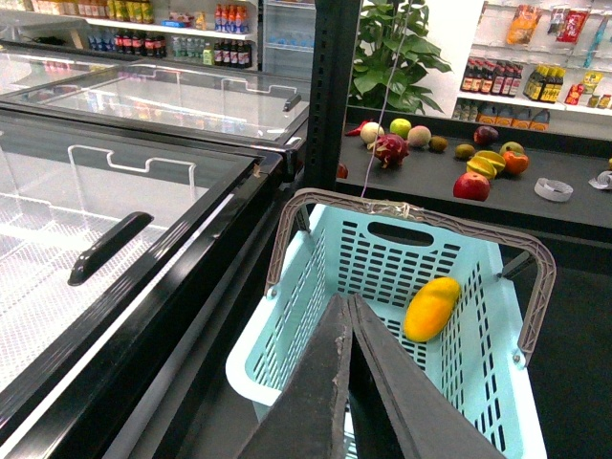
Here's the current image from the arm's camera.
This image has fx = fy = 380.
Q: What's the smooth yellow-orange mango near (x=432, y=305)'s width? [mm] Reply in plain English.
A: The smooth yellow-orange mango near (x=432, y=305) measures 66 mm across.
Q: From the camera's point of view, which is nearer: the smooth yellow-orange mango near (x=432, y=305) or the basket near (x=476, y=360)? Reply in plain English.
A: When the smooth yellow-orange mango near (x=432, y=305) and the basket near (x=476, y=360) are compared by distance to the camera, the closer is the basket.
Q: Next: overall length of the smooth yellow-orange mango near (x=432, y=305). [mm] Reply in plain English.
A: Measured along its longest side, the smooth yellow-orange mango near (x=432, y=305) is about 117 mm.
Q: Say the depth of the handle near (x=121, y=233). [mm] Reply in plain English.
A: In camera coordinates, the handle near (x=121, y=233) has a depth of 570 mm.
